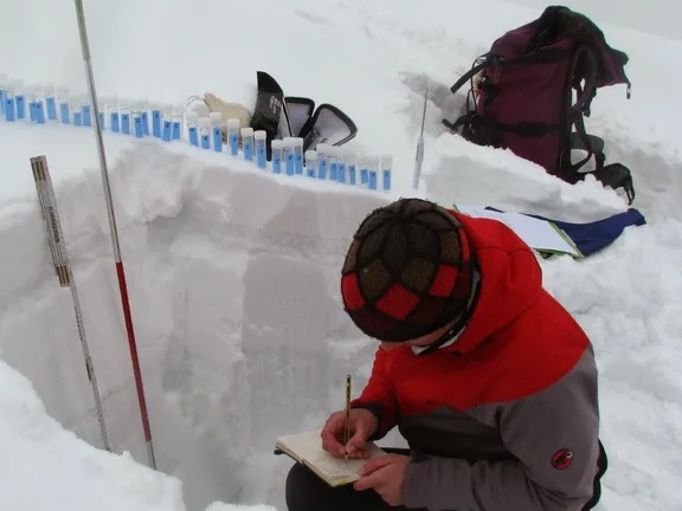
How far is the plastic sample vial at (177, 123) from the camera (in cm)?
231.2
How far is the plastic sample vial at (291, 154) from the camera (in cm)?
223.4
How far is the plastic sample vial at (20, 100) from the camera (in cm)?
227.9
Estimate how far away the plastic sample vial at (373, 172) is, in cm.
227.9
